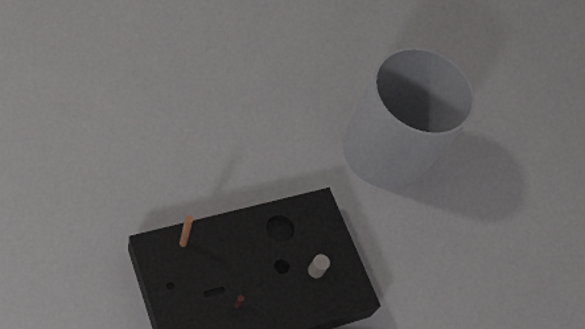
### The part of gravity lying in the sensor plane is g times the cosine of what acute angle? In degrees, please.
57

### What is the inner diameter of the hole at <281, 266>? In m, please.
0.010

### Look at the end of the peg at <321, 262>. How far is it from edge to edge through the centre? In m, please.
0.010

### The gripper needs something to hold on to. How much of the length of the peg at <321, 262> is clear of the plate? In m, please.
0.014

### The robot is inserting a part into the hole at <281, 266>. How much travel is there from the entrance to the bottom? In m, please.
0.010

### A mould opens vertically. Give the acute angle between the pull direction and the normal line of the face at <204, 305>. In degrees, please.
0

